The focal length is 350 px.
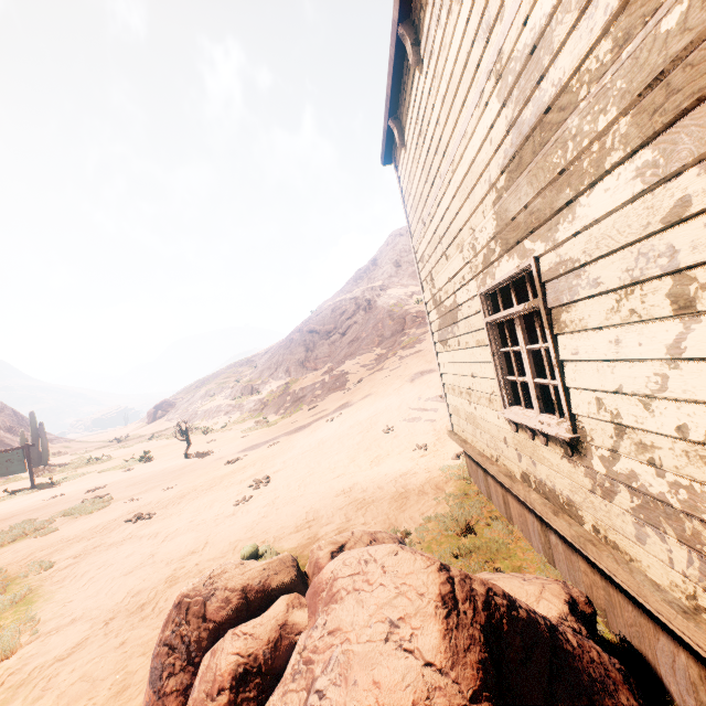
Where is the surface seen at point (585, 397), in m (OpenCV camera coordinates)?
(1.73, 0.33, 2.62)

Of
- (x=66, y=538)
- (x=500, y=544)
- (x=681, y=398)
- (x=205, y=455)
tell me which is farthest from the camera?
(x=205, y=455)

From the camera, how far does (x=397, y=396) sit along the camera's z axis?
14.7 meters

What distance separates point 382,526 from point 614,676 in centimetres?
456

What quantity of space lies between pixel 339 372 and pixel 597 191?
23.6 metres

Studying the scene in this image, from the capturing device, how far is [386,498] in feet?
23.9

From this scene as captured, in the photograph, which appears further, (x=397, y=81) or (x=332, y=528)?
(x=332, y=528)

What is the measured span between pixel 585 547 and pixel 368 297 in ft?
110

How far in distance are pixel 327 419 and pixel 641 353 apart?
13657 millimetres

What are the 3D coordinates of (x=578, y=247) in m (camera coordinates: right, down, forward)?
(1.50, -0.70, 2.35)

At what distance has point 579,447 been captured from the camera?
9.30ft

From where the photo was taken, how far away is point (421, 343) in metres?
21.2

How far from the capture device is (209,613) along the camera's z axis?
224 cm

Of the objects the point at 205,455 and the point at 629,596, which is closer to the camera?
the point at 629,596

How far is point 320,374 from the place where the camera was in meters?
29.4

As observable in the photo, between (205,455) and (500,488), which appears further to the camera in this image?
(205,455)

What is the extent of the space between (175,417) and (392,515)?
43.4 meters

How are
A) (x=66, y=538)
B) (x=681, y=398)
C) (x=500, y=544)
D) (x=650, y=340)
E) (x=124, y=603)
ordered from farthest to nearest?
(x=66, y=538)
(x=124, y=603)
(x=500, y=544)
(x=650, y=340)
(x=681, y=398)

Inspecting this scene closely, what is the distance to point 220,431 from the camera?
83.5ft

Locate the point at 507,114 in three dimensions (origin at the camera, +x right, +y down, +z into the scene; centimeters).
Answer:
(126, -193, 286)

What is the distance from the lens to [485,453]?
541cm

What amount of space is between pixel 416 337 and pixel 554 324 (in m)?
20.1

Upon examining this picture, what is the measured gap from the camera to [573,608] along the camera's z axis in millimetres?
2482
